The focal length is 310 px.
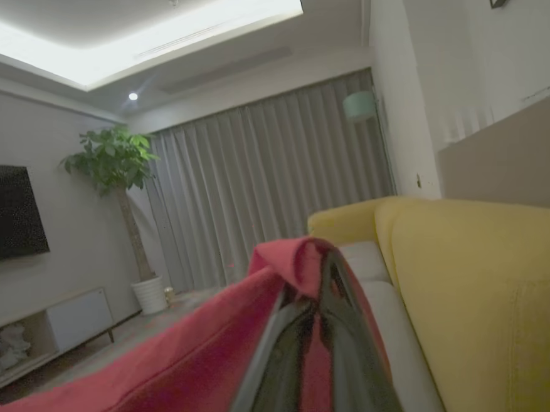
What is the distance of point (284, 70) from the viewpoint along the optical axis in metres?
3.702

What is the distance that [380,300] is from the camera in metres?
1.128

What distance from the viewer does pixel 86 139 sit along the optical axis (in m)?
3.413

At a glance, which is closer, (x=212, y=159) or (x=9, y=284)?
(x=9, y=284)

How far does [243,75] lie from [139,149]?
56.80 inches

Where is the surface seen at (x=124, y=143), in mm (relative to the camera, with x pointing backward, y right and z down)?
(-3432, -1526, -628)

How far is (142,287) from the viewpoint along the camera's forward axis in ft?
11.031

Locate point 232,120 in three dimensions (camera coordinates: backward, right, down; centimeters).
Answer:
(-393.1, -50.0, -102.2)

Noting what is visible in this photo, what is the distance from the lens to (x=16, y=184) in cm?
265.2

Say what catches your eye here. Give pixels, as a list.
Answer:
- red jersey (163, 381)

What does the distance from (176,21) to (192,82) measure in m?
0.804

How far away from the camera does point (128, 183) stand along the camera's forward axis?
11.250ft

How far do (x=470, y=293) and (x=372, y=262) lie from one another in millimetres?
1472

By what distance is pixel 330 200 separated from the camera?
11.959ft

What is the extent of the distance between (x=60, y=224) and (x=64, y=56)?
1606mm

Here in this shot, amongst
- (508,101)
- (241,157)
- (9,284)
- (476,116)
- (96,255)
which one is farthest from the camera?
(241,157)

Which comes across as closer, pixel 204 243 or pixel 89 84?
pixel 89 84

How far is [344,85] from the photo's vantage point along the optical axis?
3574 millimetres
